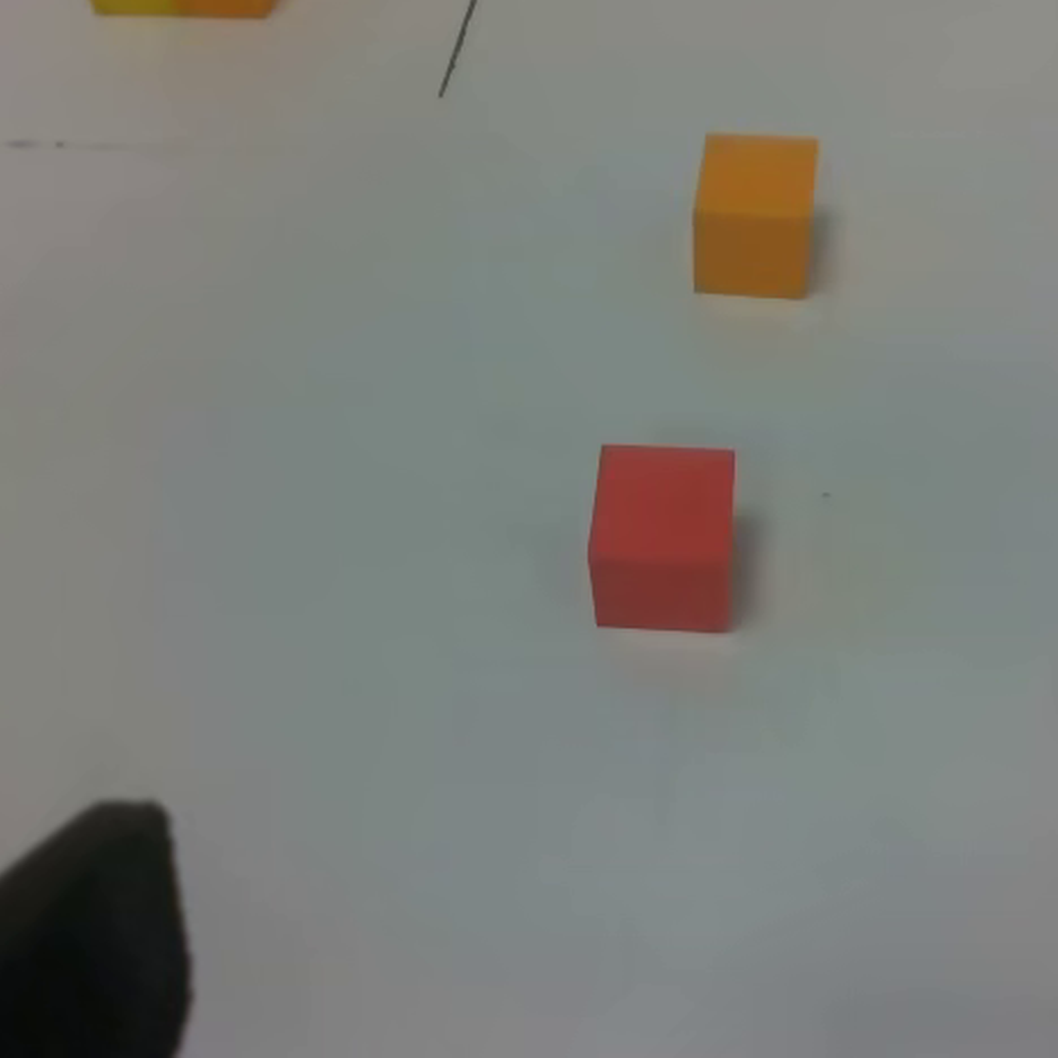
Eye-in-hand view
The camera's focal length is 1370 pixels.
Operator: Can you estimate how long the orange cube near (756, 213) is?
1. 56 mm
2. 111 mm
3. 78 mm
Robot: 1
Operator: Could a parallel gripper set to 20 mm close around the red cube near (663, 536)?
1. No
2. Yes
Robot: 1
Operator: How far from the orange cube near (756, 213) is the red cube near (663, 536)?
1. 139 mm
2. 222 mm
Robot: 1
